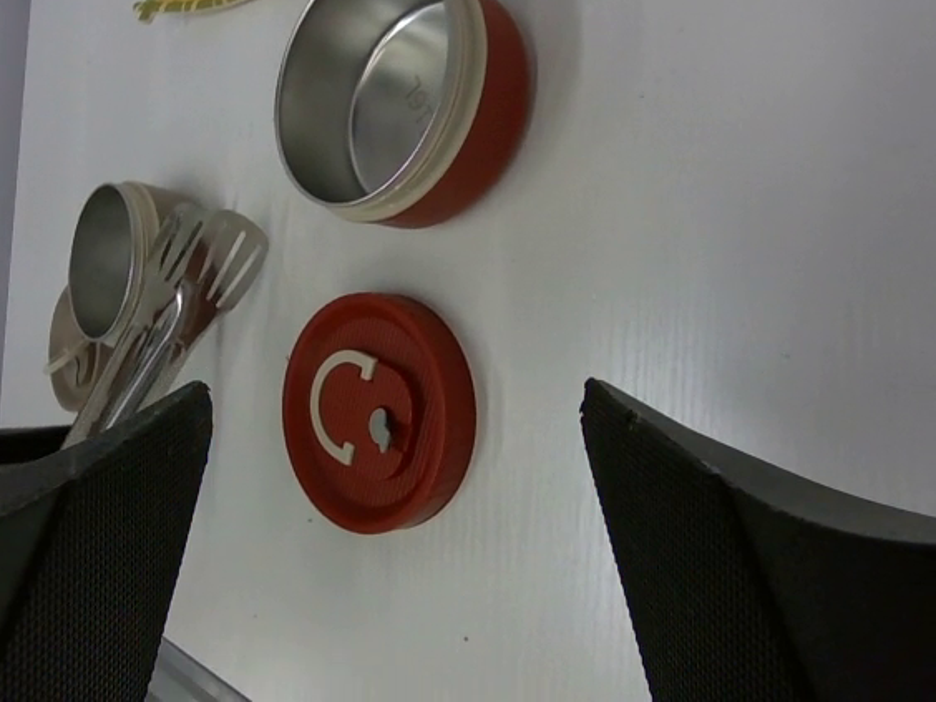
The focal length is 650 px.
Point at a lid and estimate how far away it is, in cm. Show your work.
Pixel: (377, 387)
Opposite edges: (379, 294), (379, 531)
Span in the image = 531 - 294 = 237 px
Real span ≈ 11.0 cm
Depth = focal length · real span / span in the image = 650 · 11.0 / 237 = 30.2 cm
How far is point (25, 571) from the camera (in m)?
0.076
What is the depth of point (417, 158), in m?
0.248
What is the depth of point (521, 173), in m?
0.279
